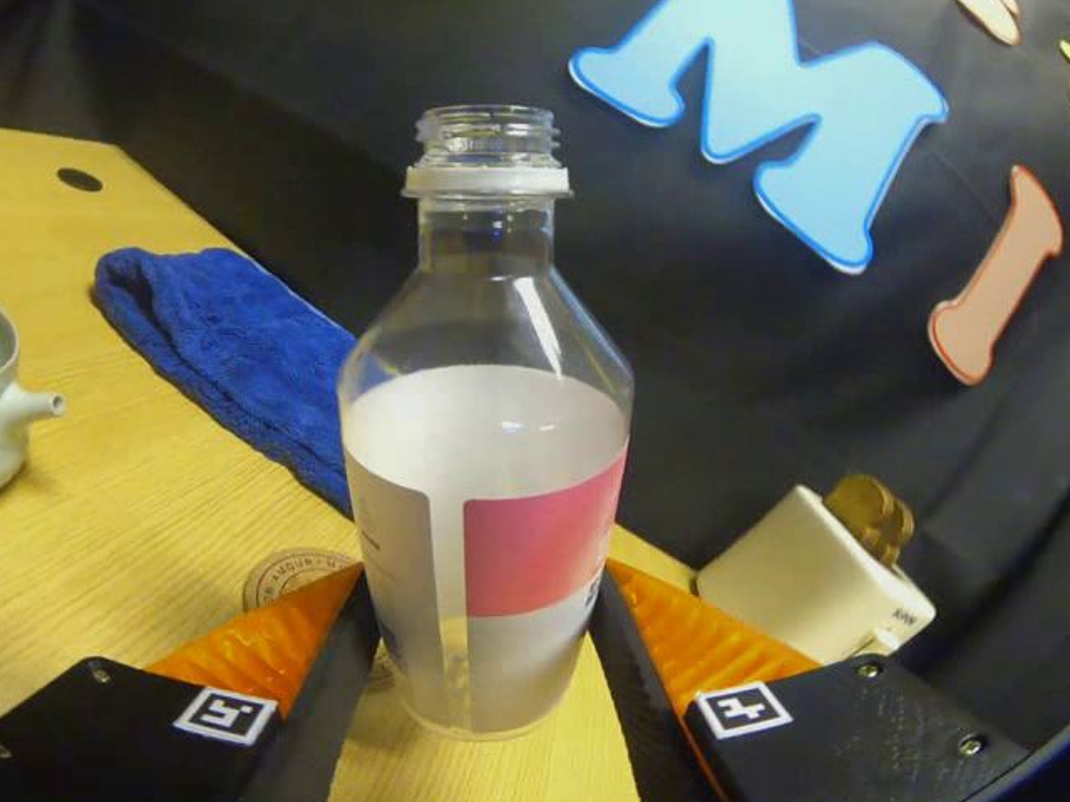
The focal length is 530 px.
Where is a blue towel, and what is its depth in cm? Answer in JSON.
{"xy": [233, 337], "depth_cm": 35.2}
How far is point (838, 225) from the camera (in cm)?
39.1
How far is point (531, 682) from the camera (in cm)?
10.6
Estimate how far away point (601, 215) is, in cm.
42.9
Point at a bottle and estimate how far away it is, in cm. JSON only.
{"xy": [486, 374], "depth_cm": 8.2}
